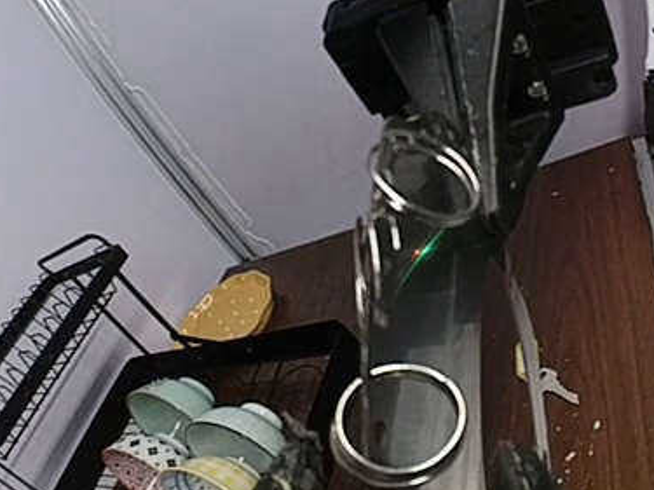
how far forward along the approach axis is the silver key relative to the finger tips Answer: 30 centimetres.
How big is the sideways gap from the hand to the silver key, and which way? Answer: About 12 centimetres right.
